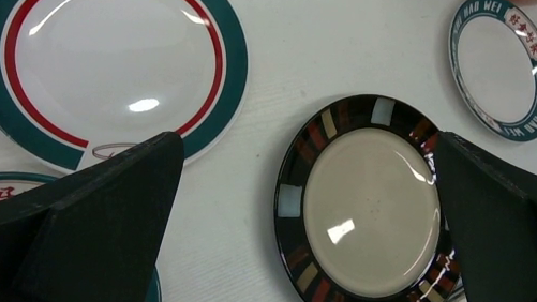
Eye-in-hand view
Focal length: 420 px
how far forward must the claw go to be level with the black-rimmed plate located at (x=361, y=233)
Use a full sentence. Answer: The forward offset of the black-rimmed plate located at (x=361, y=233) from the gripper's fingertips along the approach axis is 6.6 centimetres.
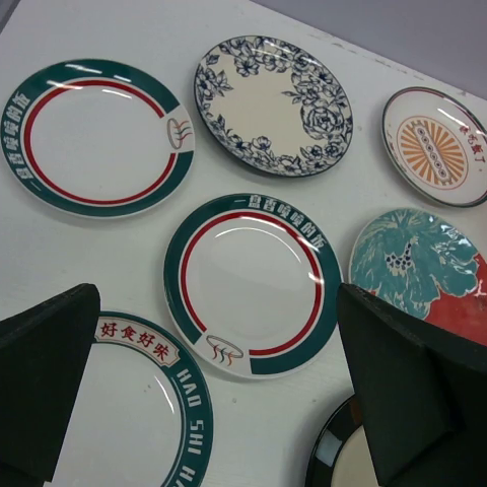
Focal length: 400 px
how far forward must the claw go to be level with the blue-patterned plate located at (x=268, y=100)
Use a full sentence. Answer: The forward offset of the blue-patterned plate located at (x=268, y=100) from the gripper's fingertips along the approach axis is 40.0 centimetres.
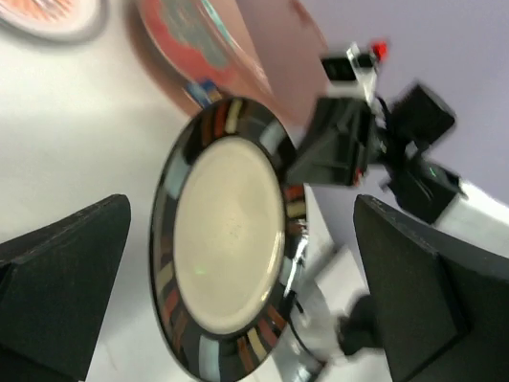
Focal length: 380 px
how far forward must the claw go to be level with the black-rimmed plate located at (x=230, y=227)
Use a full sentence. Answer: The forward offset of the black-rimmed plate located at (x=230, y=227) from the gripper's fingertips along the approach axis is 8.1 centimetres.
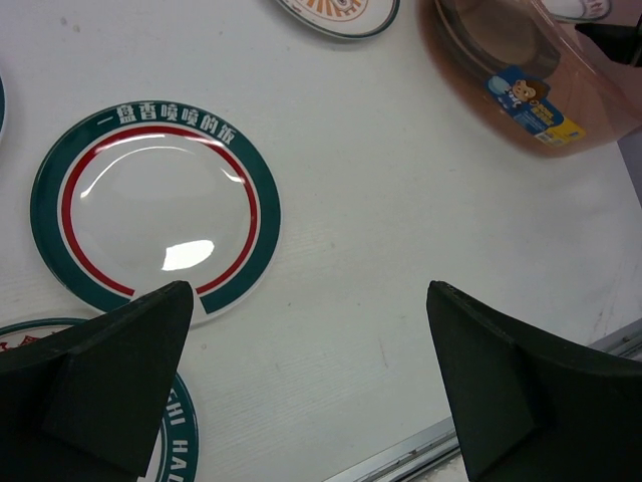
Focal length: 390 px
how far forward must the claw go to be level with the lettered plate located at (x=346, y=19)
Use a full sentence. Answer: The forward offset of the lettered plate located at (x=346, y=19) from the gripper's fingertips along the approach axis is 43.9 centimetres.
